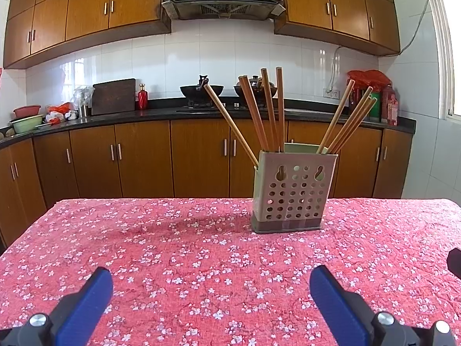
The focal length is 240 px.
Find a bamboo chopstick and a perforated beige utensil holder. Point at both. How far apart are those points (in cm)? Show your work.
Bamboo chopstick: at (322, 144), depth ≈ 34.8 cm
Perforated beige utensil holder: at (292, 181), depth ≈ 36.8 cm
Difference across the image ≈ 7.7 cm
Depth difference = 36.8 - 34.8 = 2.0 cm
Total distance = sqrt(difference across the image^2 + depth difference^2) = sqrt(7.7^2 + 2.0^2) = 8.0 cm
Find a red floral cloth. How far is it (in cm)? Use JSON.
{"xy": [212, 345], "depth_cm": 21.0}
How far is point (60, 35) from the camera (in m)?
1.300
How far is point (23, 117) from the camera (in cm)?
162.3
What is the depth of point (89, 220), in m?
0.440
